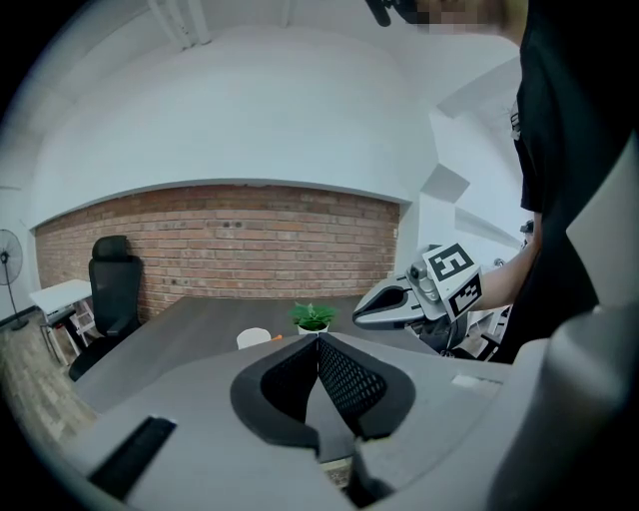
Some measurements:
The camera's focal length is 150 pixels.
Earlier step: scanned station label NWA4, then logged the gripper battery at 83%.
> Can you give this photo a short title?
Gripper view of an office table
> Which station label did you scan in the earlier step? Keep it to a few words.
Station label NWA4
> Is the camera more than 1.6m away from the brick wall at pixel (231, 251)? True or false?
false
> Taking 0.5m as the threshold, is pixel (389, 234) beyond it from the camera? True or false?
true
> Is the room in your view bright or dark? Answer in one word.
Bright
> In this picture, how far from the camera is pixel (197, 232)?
Judging by eye, pixel (197, 232) is 0.736m from the camera.
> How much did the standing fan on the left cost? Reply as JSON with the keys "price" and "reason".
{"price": null, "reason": "The photo can't show what the fan cost."}
> does pixel (435, 276) exceed 0.4m in distance from the camera
True or false?
false
